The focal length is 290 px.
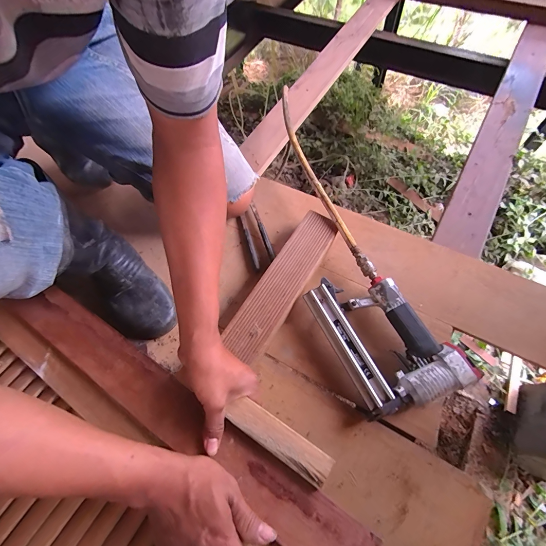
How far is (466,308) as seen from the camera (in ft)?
1.628

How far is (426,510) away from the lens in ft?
1.254

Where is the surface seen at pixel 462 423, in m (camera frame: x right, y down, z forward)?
(0.816, 0.648, 1.234)

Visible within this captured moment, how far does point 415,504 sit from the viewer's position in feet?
1.267

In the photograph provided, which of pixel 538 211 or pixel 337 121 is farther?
pixel 337 121

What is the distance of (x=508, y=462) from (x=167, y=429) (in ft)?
4.631

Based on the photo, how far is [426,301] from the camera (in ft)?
1.645

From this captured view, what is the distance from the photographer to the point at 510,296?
502 millimetres

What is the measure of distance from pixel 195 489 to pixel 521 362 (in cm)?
169.1

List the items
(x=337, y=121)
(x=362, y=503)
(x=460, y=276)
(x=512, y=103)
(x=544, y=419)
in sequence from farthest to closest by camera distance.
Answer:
(x=337, y=121) > (x=544, y=419) > (x=512, y=103) > (x=460, y=276) > (x=362, y=503)

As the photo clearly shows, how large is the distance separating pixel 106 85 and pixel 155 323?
1.152 feet

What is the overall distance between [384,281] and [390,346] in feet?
0.356

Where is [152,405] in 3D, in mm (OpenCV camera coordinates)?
(-157, 173, 374)

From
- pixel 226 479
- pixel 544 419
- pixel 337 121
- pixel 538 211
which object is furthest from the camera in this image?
pixel 337 121

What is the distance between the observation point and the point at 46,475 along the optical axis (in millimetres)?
241

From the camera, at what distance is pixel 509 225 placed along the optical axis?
1605mm

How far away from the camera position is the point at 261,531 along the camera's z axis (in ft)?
0.978

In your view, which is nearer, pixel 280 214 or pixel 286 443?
pixel 286 443

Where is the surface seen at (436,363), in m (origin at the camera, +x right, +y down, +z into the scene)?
(0.234, 0.130, 0.411)

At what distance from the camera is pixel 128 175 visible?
0.440 m

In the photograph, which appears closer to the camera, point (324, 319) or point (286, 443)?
point (286, 443)

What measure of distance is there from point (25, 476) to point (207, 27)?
386mm

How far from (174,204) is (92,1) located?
0.570 ft
